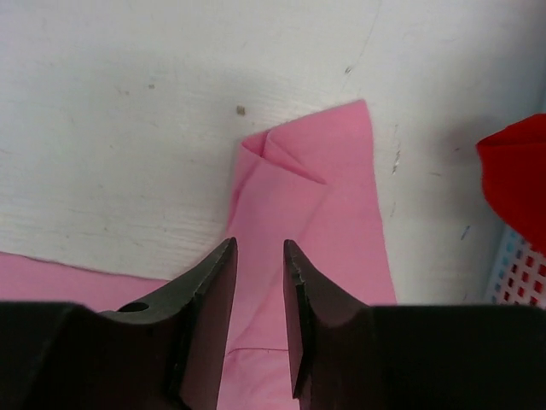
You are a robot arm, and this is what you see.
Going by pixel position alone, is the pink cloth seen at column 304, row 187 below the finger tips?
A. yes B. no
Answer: B
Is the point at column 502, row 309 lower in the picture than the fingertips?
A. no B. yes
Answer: B
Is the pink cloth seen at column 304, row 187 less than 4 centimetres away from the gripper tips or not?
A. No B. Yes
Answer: A
